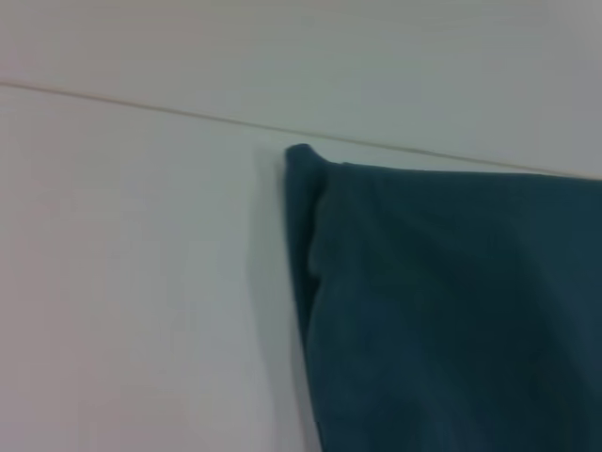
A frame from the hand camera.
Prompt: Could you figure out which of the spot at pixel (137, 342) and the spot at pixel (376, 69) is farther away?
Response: the spot at pixel (376, 69)

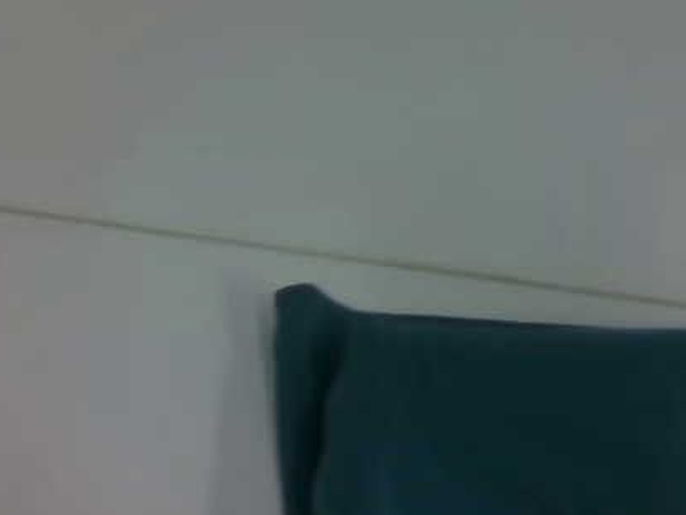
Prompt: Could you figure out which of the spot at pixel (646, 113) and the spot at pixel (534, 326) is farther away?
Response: the spot at pixel (646, 113)

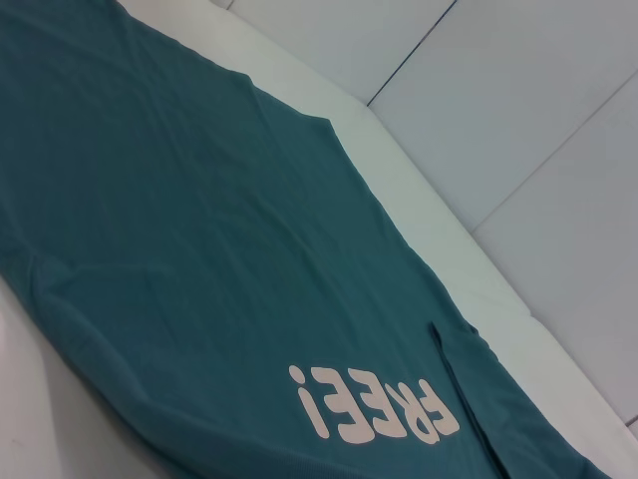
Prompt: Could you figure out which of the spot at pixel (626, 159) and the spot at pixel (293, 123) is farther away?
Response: the spot at pixel (626, 159)

